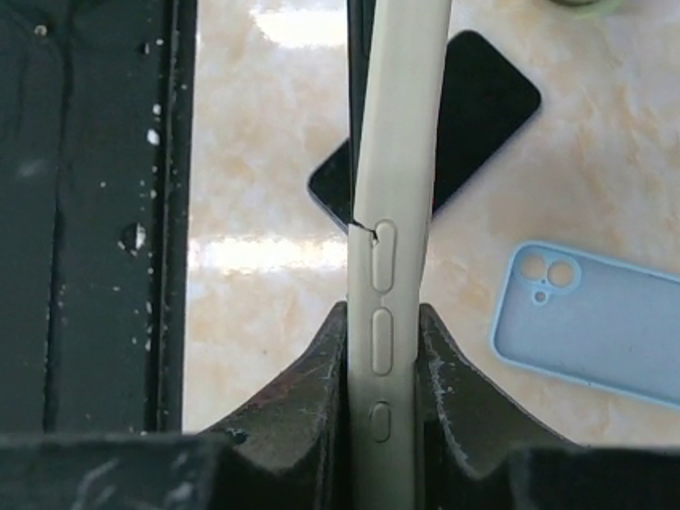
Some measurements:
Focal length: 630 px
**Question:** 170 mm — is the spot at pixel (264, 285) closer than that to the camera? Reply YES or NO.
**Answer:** NO

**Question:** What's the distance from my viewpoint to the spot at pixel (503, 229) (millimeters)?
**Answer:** ~377 mm

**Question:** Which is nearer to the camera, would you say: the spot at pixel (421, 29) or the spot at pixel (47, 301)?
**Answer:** The spot at pixel (421, 29)

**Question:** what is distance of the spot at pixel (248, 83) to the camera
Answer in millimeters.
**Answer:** ~405 mm

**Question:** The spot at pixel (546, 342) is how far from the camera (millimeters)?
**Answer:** ~366 mm

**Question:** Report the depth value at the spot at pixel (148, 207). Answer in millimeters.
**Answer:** ~406 mm

